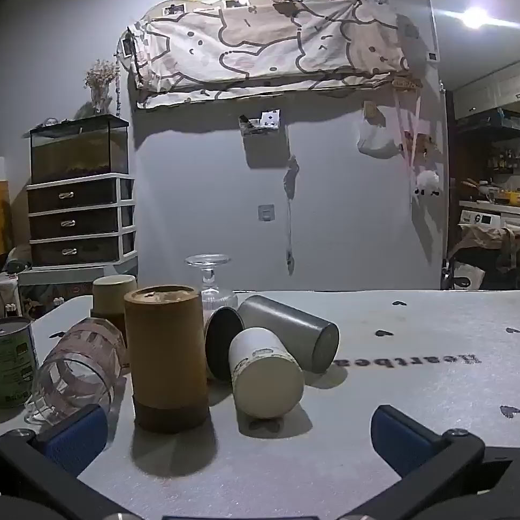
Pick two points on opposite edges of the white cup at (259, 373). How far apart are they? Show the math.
True size ≈ 6.3 cm
Edge pixels: (231, 377), (300, 368)
Size in the image = √((300 − 231)² + (377 − 368)²) = 70 px
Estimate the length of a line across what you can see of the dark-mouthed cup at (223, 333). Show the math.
True size ≈ 7.9 cm
Edge pixels: (211, 375), (231, 307)
Size in the image = √((231 − 211)² + (375 − 307)²) = 71 px
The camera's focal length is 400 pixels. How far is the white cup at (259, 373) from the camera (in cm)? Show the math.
Distance = focal length × true size ÷ size in the image = 400 × 6.3 ÷ 70 = 36.0 cm
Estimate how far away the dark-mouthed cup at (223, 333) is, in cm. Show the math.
Distance = focal length × true size ÷ size in the image = 400 × 7.9 ÷ 71 = 44.5 cm
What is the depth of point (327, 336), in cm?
43.9
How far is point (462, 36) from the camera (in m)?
1.71
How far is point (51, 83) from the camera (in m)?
1.25
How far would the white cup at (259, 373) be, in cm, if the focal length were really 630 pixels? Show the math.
Distance = focal length × true size ÷ size in the image = 630 × 6.3 ÷ 70 = 56.7 cm
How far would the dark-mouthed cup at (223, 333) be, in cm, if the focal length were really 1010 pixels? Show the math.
Distance = focal length × true size ÷ size in the image = 1010 × 7.9 ÷ 71 = 112.4 cm
